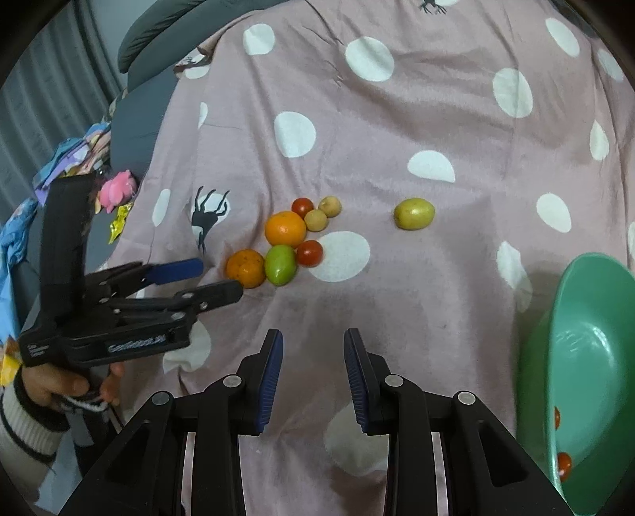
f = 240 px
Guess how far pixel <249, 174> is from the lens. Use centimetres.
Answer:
29.8
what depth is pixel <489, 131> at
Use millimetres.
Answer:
225
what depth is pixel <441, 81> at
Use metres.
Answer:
0.209
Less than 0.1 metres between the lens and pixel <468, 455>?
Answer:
Yes
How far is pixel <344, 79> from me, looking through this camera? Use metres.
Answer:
0.257
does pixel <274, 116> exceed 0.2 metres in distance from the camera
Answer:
Yes
